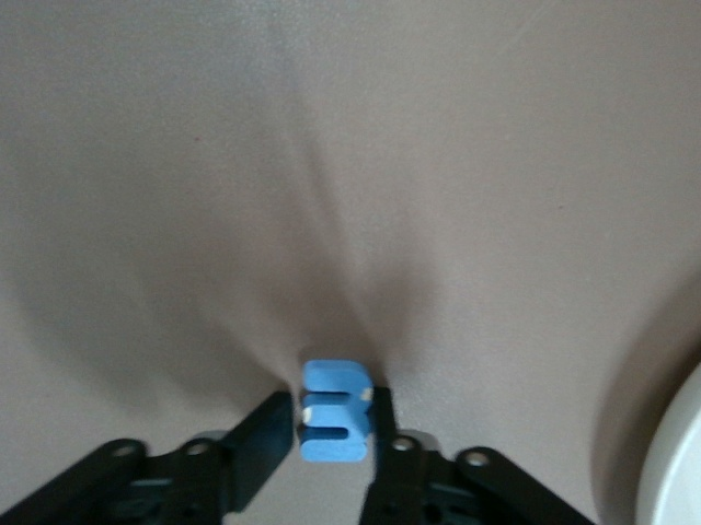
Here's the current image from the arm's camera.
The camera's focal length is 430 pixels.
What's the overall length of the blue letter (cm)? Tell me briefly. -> Somewhere around 3.7 cm.
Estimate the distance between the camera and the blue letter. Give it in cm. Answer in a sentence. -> That's 14.6 cm.
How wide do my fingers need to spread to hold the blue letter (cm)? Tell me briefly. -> About 2.3 cm, judging by the image.
